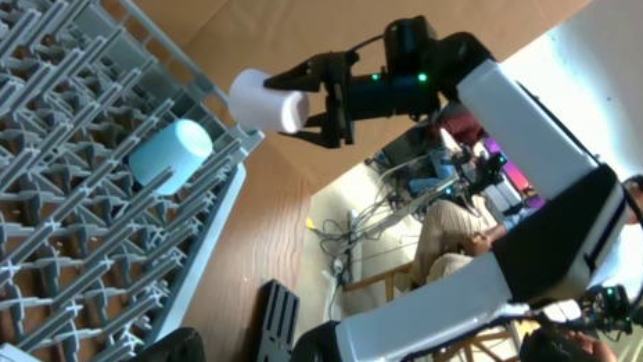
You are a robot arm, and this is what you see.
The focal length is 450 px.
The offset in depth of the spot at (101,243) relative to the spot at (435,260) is -59.5 inches.
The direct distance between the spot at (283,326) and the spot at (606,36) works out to 136.8 inches.
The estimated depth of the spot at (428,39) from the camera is 21.2 inches.
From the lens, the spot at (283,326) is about 26.3 inches away.
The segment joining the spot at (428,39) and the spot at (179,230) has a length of 15.0 inches.
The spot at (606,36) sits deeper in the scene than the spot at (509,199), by 32.9 inches.
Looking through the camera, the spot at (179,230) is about 22.2 inches away.
